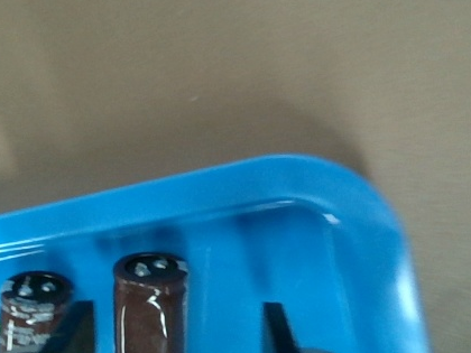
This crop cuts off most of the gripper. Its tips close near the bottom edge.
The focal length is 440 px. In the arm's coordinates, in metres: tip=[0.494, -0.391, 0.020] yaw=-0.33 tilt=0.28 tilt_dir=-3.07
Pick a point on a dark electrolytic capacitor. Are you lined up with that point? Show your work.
Dark electrolytic capacitor: at (149, 286)
Where the gripper would land: (177, 336)
Offset right in the picture ≈ -0.007 m
Offset up in the picture ≈ 0.023 m
Picture right, in the arm's axes = (cos(yaw), sin(yaw)) = (cos(-0.33), sin(-0.33)) = (0.946, -0.324)
Picture up, in the arm's axes = (-sin(yaw), cos(yaw)) = (0.324, 0.946)
Move = offset right × picture right + offset up × picture up = -0.007 × (0.946, -0.324) + 0.023 × (0.324, 0.946) = (0.001, 0.024) m
Goal = tip + move = (0.494, -0.391) + (0.001, 0.024) = (0.495, -0.367) m
Length of the move = √(0.001² + 0.024²) = 0.024 m
Lined up (within 0.02 m)? 0.024 ≥ 0.02, so no
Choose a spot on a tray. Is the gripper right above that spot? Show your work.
Tray: at (288, 230)
Where the gripper would land: (177, 336)
Offset right in the picture ≈ 0.040 m
Offset up in the picture ≈ 0.038 m
Picture right, in the arm's axes = (cos(yaw), sin(yaw)) = (cos(-0.33), sin(-0.33)) = (0.946, -0.324)
Picture up, in the arm's axes = (-sin(yaw), cos(yaw)) = (0.324, 0.946)
Move = offset right × picture right + offset up × picture up = 0.040 × (0.946, -0.324) + 0.038 × (0.324, 0.946) = (0.050, 0.023) m
Goal = tip + move = (0.494, -0.391) + (0.050, 0.023) = (0.544, -0.368) m
Length of the move = √(0.050² + 0.023²) = 0.055 m
Lined up (within 0.02 m)? 0.055 ≥ 0.02, so no
